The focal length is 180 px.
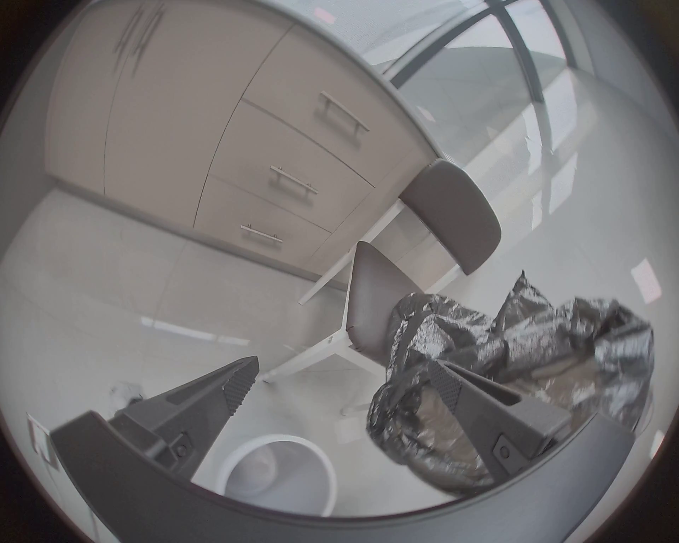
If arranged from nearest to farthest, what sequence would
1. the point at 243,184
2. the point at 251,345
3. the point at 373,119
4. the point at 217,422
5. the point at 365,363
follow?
the point at 217,422
the point at 365,363
the point at 373,119
the point at 243,184
the point at 251,345

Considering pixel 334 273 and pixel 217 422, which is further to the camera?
pixel 334 273

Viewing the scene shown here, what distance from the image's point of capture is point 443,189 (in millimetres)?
446

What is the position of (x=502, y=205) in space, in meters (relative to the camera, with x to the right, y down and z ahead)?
(0.981, -0.398, 0.838)

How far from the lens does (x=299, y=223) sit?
2.000ft

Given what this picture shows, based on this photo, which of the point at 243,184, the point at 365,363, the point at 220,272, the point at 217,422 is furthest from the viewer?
the point at 220,272

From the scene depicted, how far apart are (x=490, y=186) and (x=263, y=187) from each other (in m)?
1.31

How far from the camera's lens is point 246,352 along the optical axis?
0.53 m

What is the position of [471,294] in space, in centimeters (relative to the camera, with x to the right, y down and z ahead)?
(74.7, 13.0, 89.9)

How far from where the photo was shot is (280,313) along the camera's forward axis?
27.89 inches

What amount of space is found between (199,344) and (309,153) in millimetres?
630

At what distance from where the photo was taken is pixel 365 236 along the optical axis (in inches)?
22.45

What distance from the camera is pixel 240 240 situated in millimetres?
609

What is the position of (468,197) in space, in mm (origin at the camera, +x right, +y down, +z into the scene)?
(379, -219, 448)

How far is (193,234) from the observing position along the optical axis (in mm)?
593

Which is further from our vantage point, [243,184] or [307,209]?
[307,209]

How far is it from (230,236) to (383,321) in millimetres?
579

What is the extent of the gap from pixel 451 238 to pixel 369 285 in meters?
0.36

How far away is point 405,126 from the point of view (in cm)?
40.3

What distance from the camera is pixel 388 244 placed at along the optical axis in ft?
2.55

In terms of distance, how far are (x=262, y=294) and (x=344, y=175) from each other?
0.54m

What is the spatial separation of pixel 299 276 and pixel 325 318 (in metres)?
0.25
